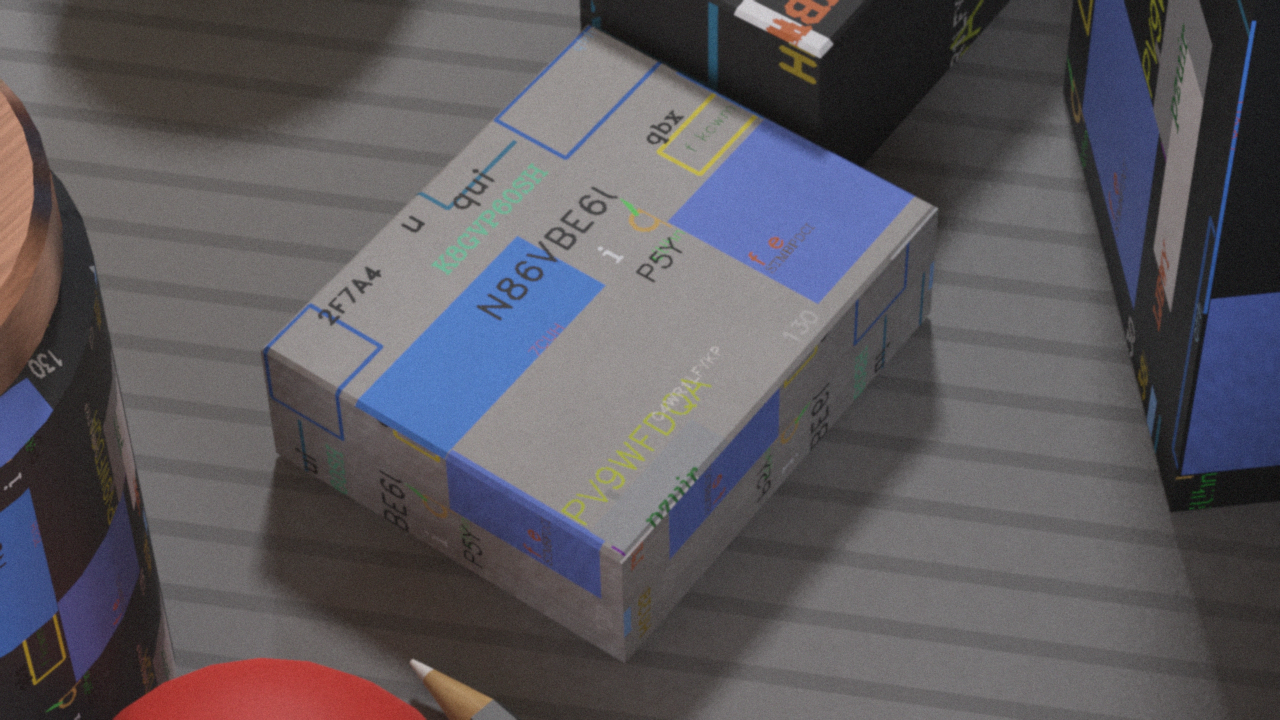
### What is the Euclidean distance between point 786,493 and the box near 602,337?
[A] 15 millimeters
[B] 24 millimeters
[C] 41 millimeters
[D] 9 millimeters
C

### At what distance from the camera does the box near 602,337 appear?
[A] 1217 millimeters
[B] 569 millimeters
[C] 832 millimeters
B

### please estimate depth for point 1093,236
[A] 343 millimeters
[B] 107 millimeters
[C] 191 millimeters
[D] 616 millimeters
D

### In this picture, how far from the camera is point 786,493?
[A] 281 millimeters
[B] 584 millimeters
B

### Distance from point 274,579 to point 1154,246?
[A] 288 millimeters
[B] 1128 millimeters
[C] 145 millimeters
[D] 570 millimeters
C

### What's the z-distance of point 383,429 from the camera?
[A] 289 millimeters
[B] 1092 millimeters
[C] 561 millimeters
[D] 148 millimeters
C

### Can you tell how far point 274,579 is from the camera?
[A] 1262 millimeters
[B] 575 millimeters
B

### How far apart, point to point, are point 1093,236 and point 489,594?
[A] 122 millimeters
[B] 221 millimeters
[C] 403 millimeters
A

